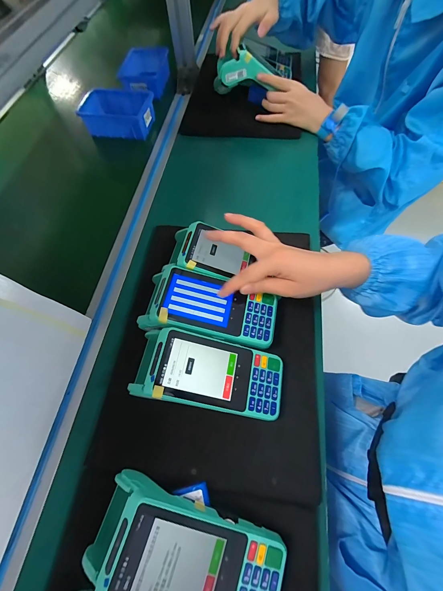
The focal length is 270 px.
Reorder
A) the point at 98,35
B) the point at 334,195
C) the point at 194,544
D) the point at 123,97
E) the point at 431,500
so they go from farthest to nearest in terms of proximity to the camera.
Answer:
1. the point at 98,35
2. the point at 334,195
3. the point at 123,97
4. the point at 194,544
5. the point at 431,500

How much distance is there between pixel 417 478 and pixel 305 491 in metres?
0.11

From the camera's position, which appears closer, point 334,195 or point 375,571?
point 375,571

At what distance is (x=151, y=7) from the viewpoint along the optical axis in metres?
1.01

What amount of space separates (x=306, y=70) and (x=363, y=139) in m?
0.40

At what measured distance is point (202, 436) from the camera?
31.0cm

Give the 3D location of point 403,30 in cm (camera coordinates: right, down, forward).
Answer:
(32.9, -48.0, 48.5)

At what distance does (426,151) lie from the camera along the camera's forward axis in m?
0.47

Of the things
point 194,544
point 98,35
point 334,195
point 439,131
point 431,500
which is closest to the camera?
point 431,500

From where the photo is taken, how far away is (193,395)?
11.02 inches

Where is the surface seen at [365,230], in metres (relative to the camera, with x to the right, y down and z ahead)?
(0.381, -0.171, 0.707)

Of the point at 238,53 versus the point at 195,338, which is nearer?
the point at 195,338

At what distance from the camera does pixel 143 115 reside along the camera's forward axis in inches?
21.23

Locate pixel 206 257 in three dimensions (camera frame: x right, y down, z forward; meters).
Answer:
(-0.020, -0.050, 0.354)

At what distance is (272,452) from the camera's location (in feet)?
0.97

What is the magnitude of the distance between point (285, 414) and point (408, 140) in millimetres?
545

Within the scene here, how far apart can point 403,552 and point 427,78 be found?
2.154 ft

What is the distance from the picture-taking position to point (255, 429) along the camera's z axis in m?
0.31

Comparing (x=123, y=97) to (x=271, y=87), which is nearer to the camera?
(x=271, y=87)

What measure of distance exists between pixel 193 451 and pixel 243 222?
27.3 centimetres

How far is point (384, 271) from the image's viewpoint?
30.8 centimetres

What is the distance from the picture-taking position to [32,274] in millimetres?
784

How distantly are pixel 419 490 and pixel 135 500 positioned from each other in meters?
0.23
